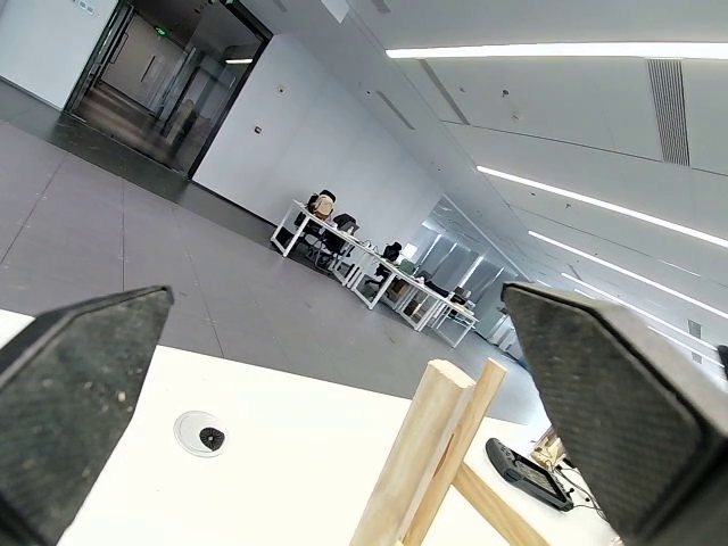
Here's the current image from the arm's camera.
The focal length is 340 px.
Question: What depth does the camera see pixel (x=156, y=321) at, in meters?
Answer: Roughly 0.087 meters

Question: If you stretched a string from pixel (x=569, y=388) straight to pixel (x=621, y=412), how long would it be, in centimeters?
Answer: Roughly 1.3 centimeters

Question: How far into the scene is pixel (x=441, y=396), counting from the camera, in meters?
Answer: Roughly 0.178 meters

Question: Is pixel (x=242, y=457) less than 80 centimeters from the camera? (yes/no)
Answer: Yes

